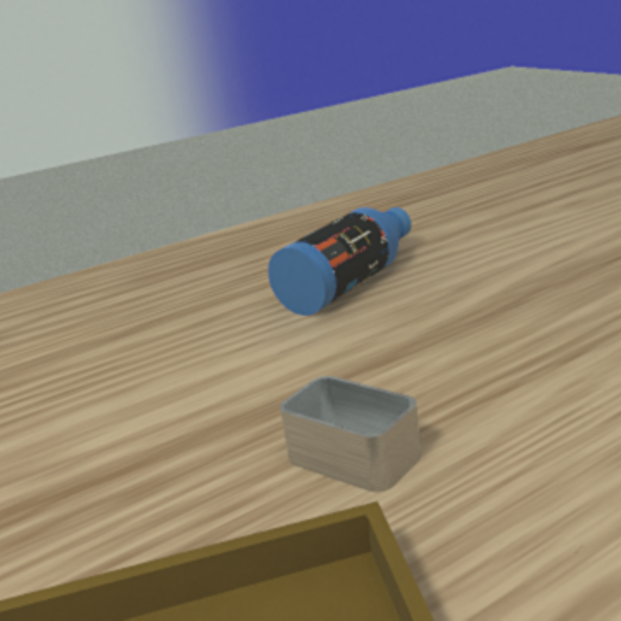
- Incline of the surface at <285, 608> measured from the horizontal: 0°
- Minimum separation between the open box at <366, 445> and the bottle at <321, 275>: 16 centimetres
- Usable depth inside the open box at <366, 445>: 3 centimetres
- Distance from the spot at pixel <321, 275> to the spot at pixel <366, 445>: 24 centimetres
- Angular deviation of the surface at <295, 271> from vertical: 0°
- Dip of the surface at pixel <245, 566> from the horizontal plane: 90°
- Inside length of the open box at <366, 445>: 7 centimetres
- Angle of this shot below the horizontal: 24°
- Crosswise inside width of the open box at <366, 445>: 4 centimetres
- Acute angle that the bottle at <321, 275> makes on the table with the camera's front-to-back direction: 41°
